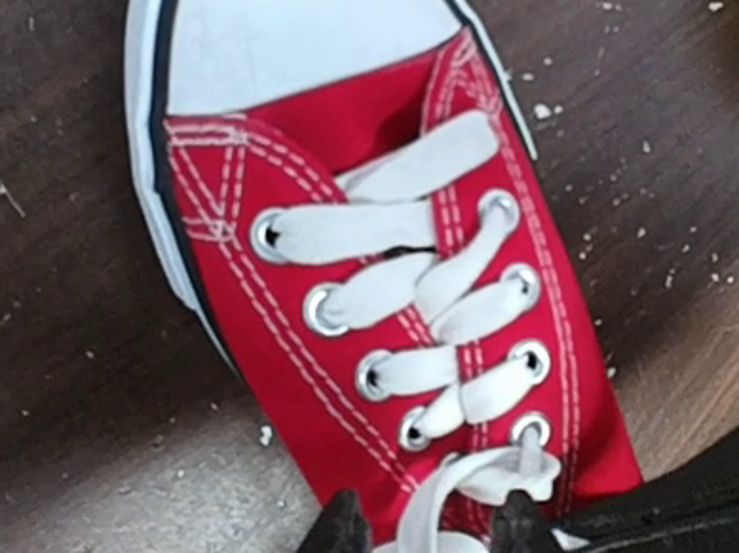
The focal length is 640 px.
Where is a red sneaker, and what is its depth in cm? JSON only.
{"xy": [356, 234], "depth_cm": 11.6}
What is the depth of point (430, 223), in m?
0.126
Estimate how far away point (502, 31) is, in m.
0.188
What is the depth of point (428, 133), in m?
0.122
